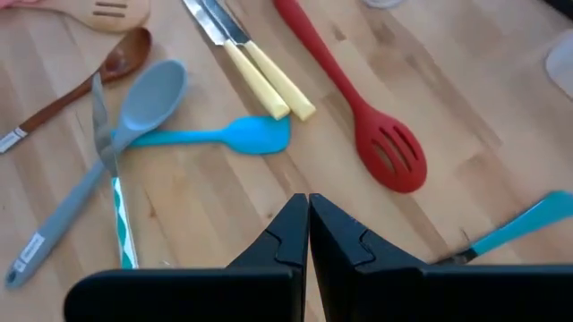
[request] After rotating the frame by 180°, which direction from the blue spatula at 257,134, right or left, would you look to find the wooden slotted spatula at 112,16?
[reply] Right
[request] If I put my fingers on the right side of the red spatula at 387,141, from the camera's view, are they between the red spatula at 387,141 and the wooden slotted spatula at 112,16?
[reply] No
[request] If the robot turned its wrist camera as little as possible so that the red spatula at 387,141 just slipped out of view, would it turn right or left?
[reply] Left
